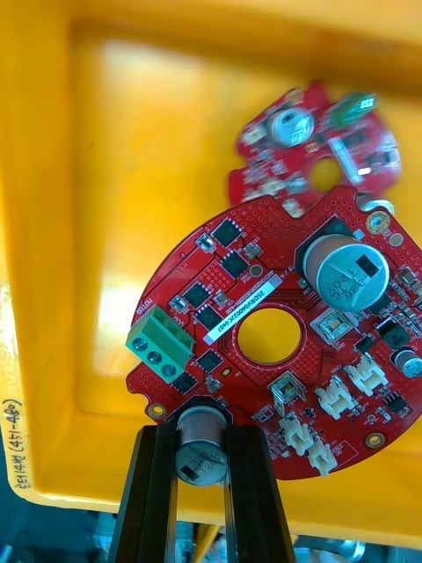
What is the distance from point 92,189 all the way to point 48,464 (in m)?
0.195

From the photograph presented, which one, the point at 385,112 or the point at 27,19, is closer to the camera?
the point at 27,19

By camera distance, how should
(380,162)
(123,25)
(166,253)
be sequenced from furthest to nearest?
(166,253), (380,162), (123,25)

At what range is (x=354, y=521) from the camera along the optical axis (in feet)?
0.809

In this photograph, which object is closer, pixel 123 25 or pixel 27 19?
pixel 27 19

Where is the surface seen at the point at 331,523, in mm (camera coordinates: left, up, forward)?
(-92, -178, 243)

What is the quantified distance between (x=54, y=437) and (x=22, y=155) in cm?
20.5

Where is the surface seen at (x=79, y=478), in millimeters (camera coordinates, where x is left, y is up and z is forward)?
(87, -146, 242)

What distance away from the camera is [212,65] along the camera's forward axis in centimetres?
16.5

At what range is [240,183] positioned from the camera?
178 mm

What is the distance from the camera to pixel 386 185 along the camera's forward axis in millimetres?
185

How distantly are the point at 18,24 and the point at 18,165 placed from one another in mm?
51

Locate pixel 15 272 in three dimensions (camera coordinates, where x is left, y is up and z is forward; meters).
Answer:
(0.087, 0.000, 0.160)

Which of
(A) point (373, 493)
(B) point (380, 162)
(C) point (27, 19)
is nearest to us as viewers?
(C) point (27, 19)

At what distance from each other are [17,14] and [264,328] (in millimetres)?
205

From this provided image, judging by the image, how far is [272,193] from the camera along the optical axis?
0.180 metres

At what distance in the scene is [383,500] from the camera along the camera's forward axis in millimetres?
263

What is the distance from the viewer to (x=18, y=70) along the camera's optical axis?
0.132 meters

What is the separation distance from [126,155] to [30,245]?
0.069m

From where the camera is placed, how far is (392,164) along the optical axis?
0.181m

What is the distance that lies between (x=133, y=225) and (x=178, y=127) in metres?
0.061

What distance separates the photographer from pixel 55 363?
0.761 feet

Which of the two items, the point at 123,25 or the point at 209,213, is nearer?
the point at 123,25
